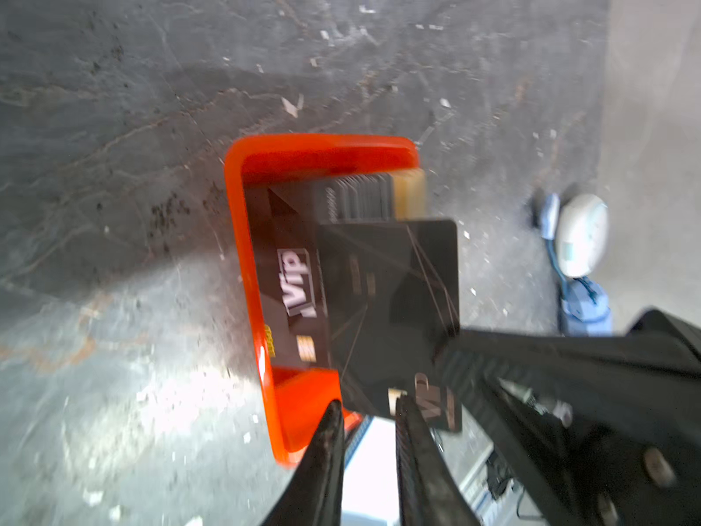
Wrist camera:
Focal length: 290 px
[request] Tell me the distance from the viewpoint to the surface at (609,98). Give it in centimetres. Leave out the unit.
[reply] 42.9
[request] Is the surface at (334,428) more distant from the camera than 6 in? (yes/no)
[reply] no
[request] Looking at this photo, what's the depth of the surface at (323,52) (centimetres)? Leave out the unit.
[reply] 15.3
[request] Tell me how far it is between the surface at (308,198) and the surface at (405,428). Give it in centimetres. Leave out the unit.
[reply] 8.9
